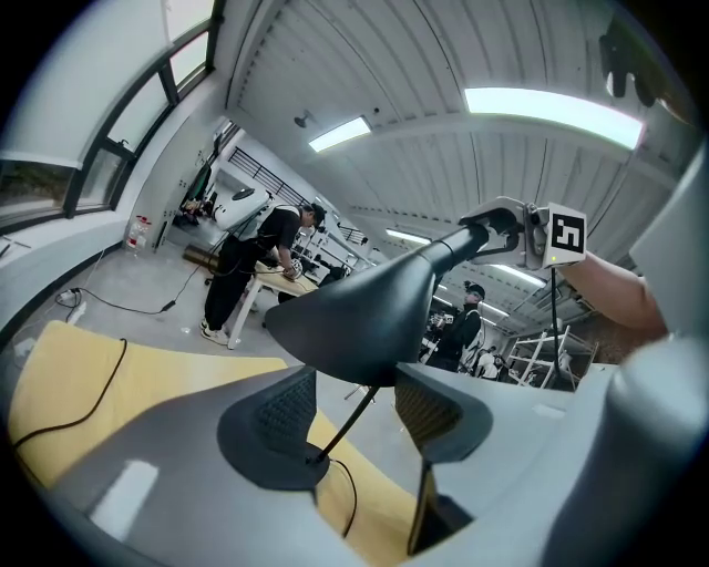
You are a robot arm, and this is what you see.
Compared with the spot at pixel (296, 155), is the thin stem at (351, 419) farther from the camera? Reply YES or NO.
Answer: NO.
Could you estimate how far the spot at pixel (438, 196) is from the camera? Round it.
Answer: It's roughly 230 cm from the lens.
Between the thin stem at (351, 419) and the spot at pixel (246, 277), how far is it? Round it.
Answer: ~133 cm
What distance is there between the spot at pixel (421, 182) and the spot at pixel (199, 336)? Round it.
Answer: Looks like 330 cm.
